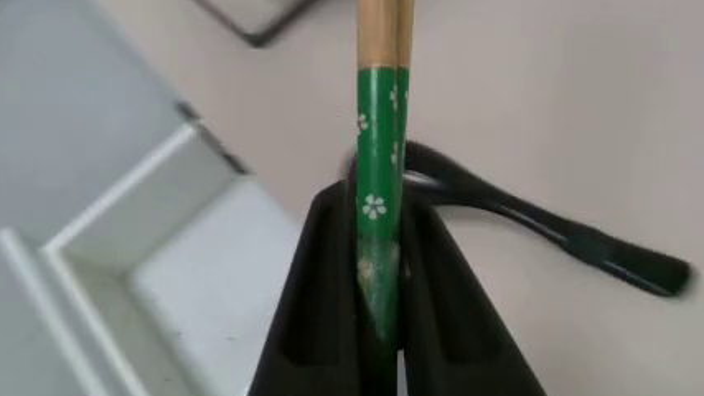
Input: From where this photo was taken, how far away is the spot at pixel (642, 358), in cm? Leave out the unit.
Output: 23.8
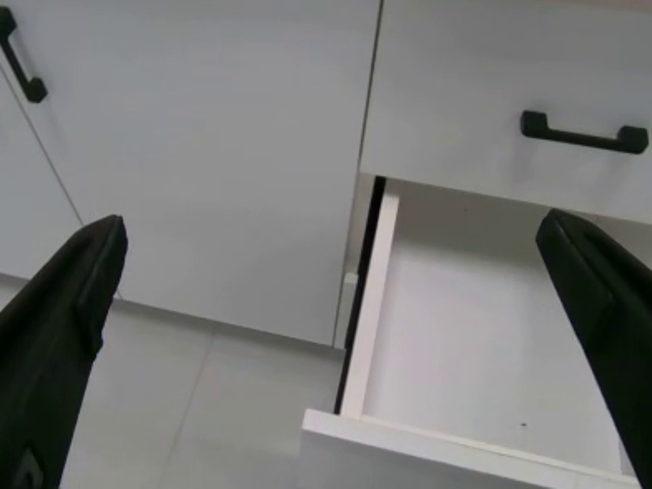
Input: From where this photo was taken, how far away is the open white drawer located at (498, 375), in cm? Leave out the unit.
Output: 65.3
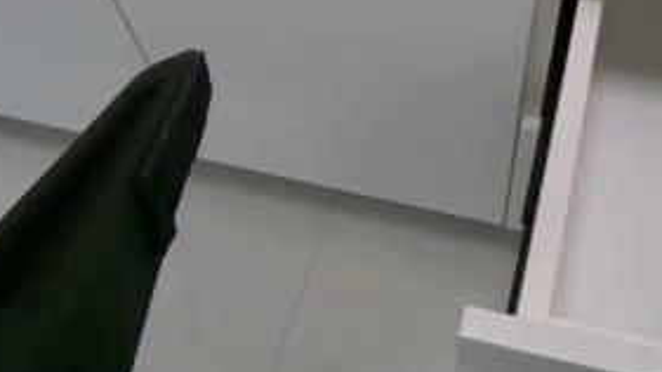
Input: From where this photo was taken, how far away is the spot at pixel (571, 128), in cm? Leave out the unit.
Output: 50.3
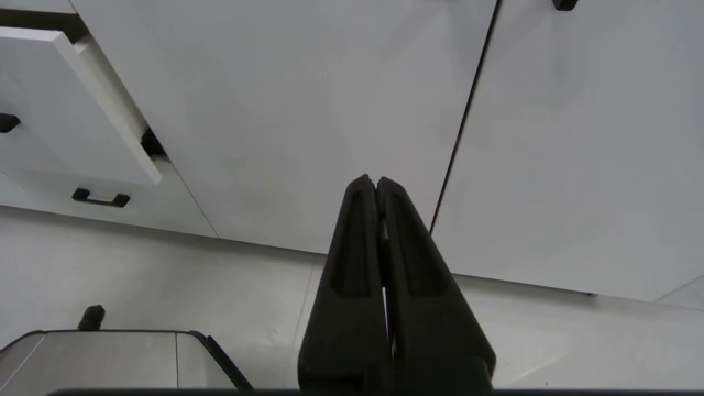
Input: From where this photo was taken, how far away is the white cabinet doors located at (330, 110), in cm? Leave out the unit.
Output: 40.0
